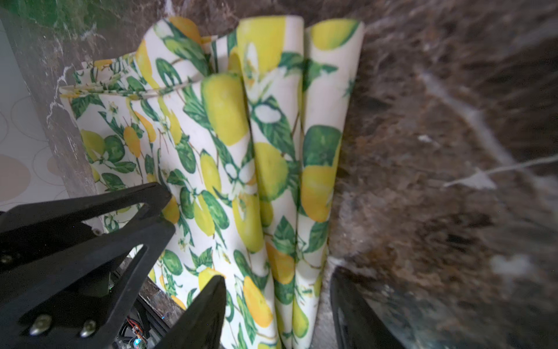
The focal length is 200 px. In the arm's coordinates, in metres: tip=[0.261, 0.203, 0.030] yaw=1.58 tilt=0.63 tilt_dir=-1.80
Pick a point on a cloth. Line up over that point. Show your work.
Cloth: at (189, 112)
Where the gripper would land: (277, 284)
Offset right in the picture ≈ -0.040 m
Offset up in the picture ≈ 0.074 m
Picture right, in the arm's axes = (cos(yaw), sin(yaw)) = (cos(1.58), sin(1.58)) = (-0.009, 1.000)
Picture up, in the arm's axes = (-sin(yaw), cos(yaw)) = (-1.000, -0.009)
Move = offset right × picture right + offset up × picture up = -0.040 × (-0.009, 1.000) + 0.074 × (-1.000, -0.009) = (-0.074, -0.041) m
New position = tip + move = (0.261, 0.203) + (-0.074, -0.041) = (0.187, 0.162) m
Distance to move = √((-0.074)² + (-0.041)²) = 0.085 m
Lined up before the move (within 0.02 m)? 0.085 ≥ 0.02, so no
